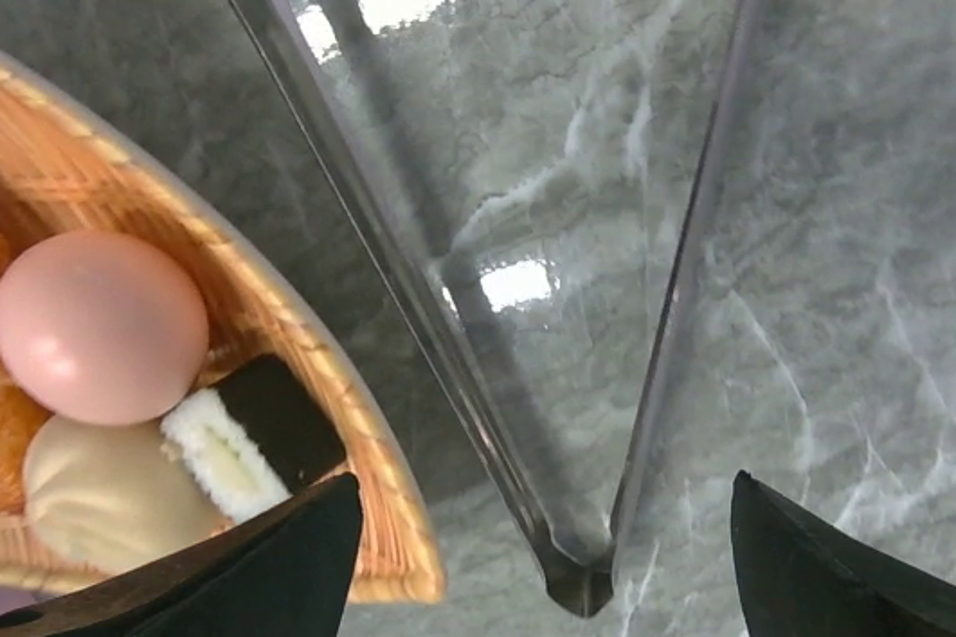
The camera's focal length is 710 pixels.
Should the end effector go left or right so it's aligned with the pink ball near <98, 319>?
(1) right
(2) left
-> (2)
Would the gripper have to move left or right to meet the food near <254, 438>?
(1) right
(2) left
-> (2)
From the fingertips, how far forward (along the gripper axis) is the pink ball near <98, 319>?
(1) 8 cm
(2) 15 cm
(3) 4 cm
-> (3)
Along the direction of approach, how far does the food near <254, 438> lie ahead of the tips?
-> 3 cm.
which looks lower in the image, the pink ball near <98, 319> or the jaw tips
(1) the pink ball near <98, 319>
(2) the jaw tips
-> (2)
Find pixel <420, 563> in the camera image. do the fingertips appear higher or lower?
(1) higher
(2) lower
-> (1)
